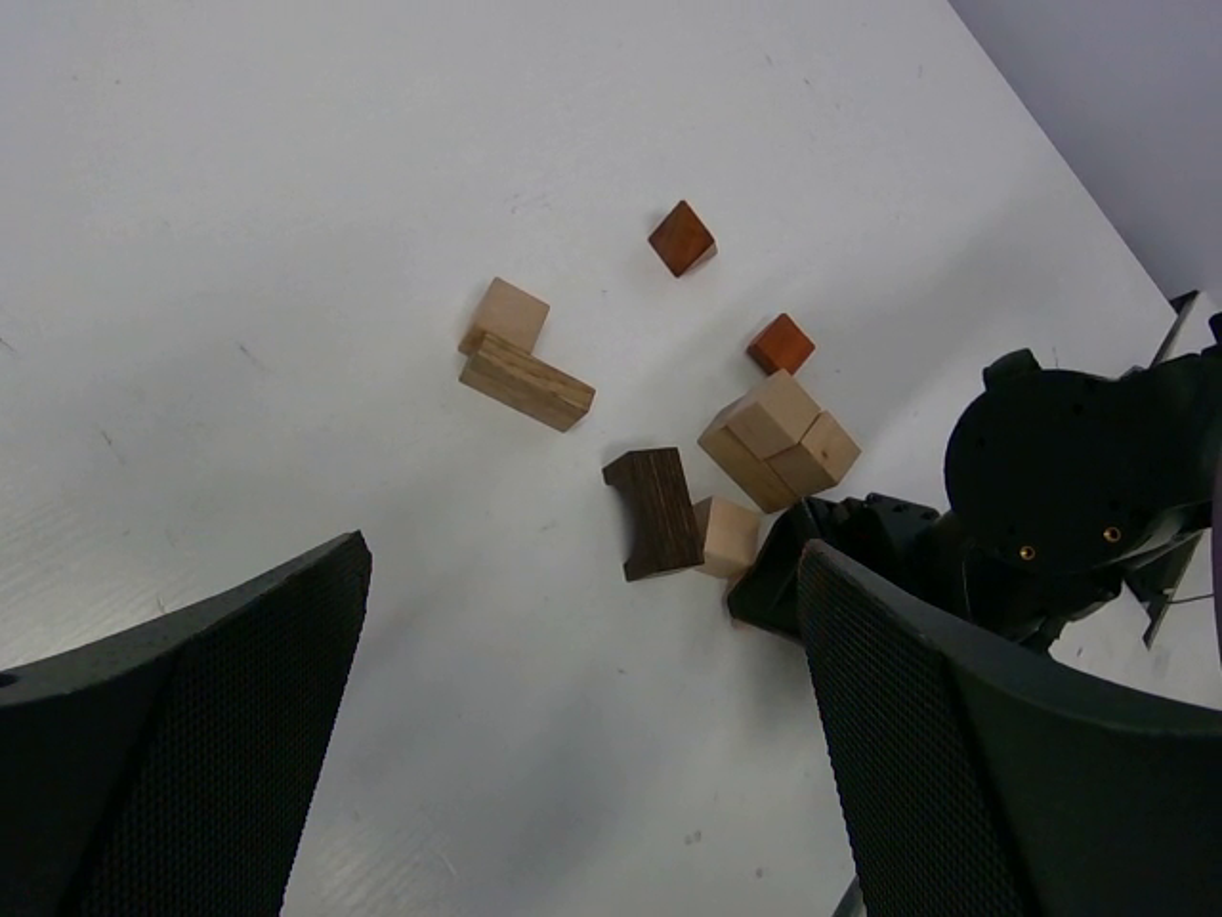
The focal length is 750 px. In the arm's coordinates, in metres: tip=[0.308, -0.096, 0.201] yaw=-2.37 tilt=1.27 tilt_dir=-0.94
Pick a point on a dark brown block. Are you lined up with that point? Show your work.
Dark brown block: at (646, 476)
Spot straight below the gripper: (404, 651)
Offset right in the image ~ 0.100 m
Offset up in the image ~ 0.086 m
Image right, in the arm's axes = (cos(yaw), sin(yaw)) = (cos(-2.37), sin(-2.37)) = (-0.717, -0.697)
Image up, in the arm's axes = (-sin(yaw), cos(yaw)) = (0.697, -0.717)
Move = offset right * image right + offset up * image up = 0.100 * (-0.717, -0.697) + 0.086 * (0.697, -0.717) = (-0.012, -0.131) m
Target = tip + move = (0.308, -0.096) + (-0.012, -0.131) = (0.296, -0.227) m
Distance to move = sqrt((-0.012)**2 + (-0.131)**2) = 0.132 m
Lined up (within 0.02 m)? 0.132 >= 0.02, so no
